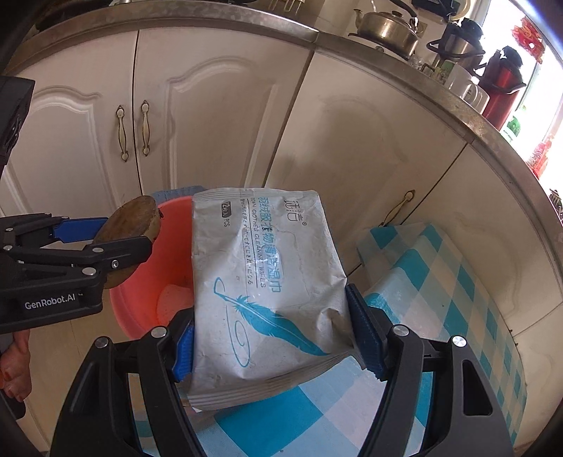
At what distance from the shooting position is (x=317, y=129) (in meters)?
0.50

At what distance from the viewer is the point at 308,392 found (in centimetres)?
11.3

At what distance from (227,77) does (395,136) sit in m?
0.37

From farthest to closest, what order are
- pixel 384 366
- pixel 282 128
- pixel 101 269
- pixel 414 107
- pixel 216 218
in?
pixel 282 128
pixel 414 107
pixel 216 218
pixel 101 269
pixel 384 366

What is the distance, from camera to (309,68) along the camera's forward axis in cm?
43.6

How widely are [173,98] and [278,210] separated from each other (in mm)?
388

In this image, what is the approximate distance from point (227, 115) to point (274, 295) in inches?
19.17

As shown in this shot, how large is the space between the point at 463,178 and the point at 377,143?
7.62 inches

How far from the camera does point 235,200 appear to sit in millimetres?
141

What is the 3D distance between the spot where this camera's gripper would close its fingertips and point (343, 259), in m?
0.48

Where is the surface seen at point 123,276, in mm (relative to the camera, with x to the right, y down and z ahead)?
(-105, 28, 113)

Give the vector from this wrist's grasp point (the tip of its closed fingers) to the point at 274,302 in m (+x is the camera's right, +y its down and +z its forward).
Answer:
(-0.005, -0.004, -0.029)

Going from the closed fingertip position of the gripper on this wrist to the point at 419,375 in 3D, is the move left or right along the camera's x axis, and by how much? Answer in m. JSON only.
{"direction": "right", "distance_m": 0.041}

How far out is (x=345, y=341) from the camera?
8.9 centimetres

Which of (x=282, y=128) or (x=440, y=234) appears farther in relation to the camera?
(x=282, y=128)

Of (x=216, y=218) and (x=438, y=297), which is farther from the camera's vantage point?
(x=438, y=297)

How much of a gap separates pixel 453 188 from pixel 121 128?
25.05 inches

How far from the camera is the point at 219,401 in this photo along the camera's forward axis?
0.07 meters

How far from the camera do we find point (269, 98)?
47.7 centimetres

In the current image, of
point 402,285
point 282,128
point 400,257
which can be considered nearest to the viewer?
point 402,285

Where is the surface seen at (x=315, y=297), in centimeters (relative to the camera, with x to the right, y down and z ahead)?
(1.6, 3.2, 10.4)

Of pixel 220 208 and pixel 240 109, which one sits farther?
pixel 240 109

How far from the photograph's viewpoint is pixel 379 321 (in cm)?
8.1

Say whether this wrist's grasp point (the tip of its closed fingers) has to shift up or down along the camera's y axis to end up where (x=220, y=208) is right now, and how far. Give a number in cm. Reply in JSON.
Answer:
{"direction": "up", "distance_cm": 5.2}

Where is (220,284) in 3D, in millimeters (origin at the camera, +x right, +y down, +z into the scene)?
(-29, 24, 95)

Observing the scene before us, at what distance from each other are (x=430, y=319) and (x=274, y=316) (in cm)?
19.8

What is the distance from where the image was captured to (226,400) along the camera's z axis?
0.244 feet
